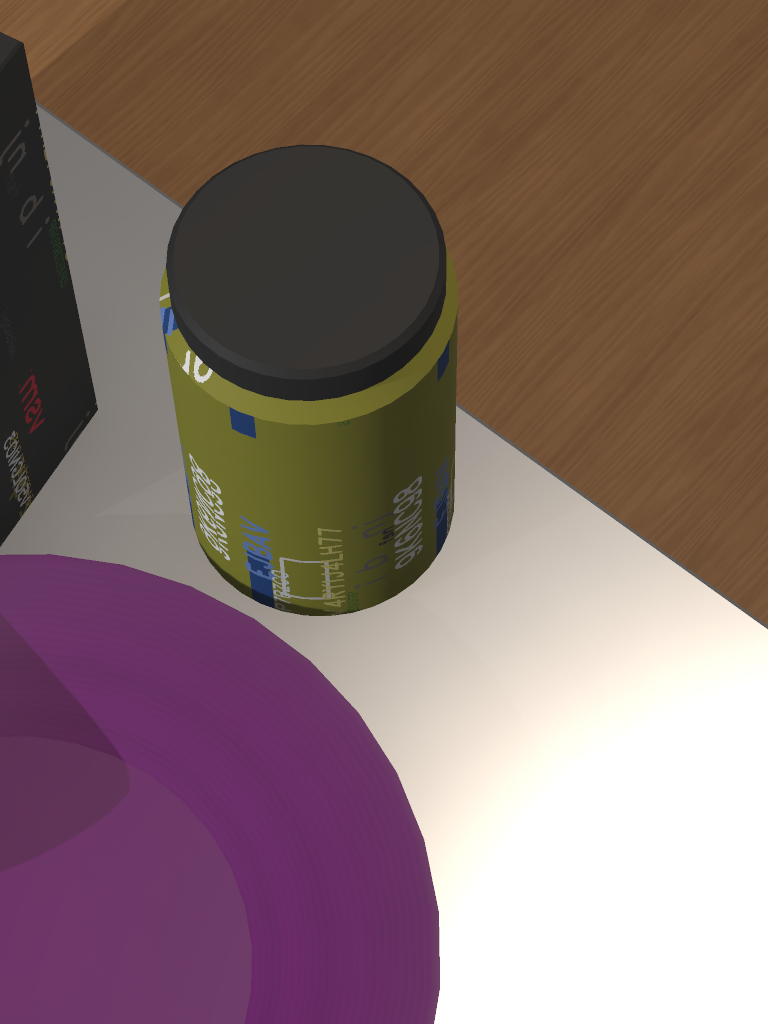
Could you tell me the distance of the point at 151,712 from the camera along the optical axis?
832mm

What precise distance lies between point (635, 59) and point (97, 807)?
110.0 centimetres

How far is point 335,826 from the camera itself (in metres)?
0.809

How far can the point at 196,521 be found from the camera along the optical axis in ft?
2.781

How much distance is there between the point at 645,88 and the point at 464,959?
1096 millimetres

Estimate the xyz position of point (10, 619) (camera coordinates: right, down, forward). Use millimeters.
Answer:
(-112, 32, 841)

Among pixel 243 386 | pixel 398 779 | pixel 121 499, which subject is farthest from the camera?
pixel 121 499

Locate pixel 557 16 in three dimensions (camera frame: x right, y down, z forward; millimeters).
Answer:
(114, -326, 1841)

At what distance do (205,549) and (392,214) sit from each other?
14.7cm

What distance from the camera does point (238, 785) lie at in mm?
820

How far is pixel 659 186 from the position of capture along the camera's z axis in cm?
177.5

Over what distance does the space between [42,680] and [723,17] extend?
1.118 meters

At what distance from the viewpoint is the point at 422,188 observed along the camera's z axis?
177.7cm

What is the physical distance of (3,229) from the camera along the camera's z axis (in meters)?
0.766

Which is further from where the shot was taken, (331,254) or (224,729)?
(224,729)

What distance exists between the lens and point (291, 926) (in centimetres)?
80.0

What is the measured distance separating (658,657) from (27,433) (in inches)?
7.99

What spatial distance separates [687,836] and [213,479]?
0.174m

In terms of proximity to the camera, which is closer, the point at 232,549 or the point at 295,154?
the point at 295,154

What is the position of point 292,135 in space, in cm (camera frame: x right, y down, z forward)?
(-5.9, -24.2, 179.8)

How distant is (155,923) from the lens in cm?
80.5

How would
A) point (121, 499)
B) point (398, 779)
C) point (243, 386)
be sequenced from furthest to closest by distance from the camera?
point (121, 499)
point (398, 779)
point (243, 386)
